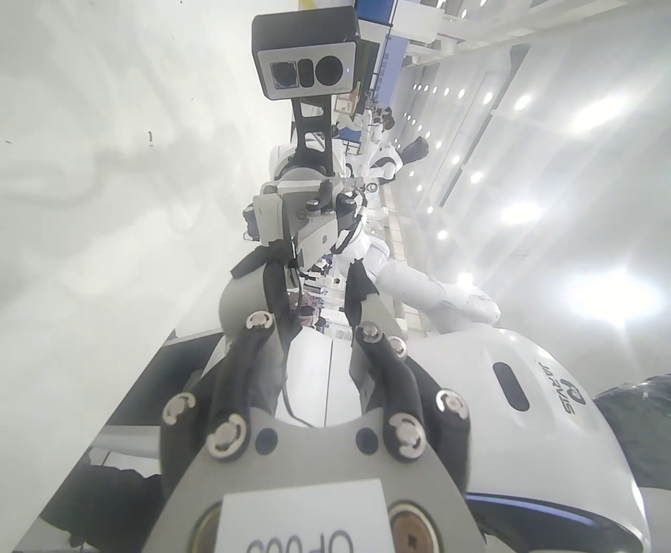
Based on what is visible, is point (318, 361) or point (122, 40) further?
point (318, 361)

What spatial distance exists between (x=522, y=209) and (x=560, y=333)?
2210 mm

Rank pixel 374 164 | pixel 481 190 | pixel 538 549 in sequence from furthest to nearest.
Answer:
1. pixel 481 190
2. pixel 374 164
3. pixel 538 549

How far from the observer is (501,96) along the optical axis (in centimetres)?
461.4

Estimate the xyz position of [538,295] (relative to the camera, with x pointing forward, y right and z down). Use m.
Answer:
(4.136, 3.809, 0.369)

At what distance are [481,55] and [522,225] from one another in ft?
12.399

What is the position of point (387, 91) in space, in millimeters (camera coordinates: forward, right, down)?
(4947, 1361, -3882)

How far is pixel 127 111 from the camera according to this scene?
0.596 feet

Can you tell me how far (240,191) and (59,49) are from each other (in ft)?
0.913

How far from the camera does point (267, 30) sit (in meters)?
0.140

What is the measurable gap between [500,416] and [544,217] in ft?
17.392

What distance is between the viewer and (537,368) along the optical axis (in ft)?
1.124

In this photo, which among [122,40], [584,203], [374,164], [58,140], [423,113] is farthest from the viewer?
[423,113]

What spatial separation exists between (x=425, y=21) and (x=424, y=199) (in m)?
3.411

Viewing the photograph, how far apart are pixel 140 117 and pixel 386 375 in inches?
10.45

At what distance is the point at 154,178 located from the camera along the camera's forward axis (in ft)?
0.724

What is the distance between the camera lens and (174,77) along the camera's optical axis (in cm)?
21.9

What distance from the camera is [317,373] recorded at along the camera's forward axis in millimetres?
369

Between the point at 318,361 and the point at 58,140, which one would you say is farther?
the point at 318,361

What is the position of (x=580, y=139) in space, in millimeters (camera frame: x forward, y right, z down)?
(3555, 3912, -2066)

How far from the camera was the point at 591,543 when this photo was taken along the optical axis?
26.6 centimetres

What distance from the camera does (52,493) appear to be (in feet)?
0.616
